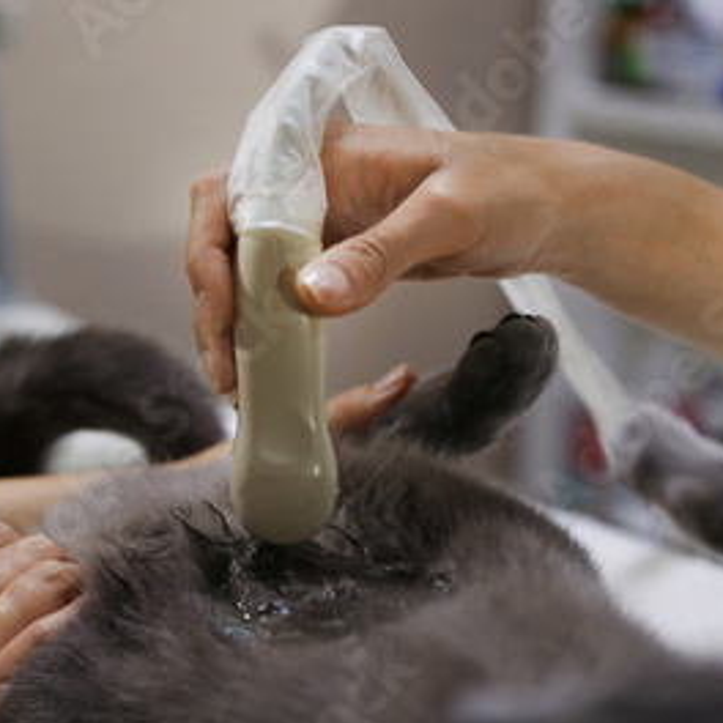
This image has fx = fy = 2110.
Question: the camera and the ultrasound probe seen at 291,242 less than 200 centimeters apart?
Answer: yes

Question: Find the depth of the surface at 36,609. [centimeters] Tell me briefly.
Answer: The surface at 36,609 sits 74 centimeters from the camera.

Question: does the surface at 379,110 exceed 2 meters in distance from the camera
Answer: no

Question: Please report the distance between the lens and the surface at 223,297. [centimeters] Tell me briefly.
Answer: The z-distance from the camera to the surface at 223,297 is 68 centimeters.

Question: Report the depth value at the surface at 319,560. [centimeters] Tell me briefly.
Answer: The estimated depth of the surface at 319,560 from the camera is 72 centimeters.

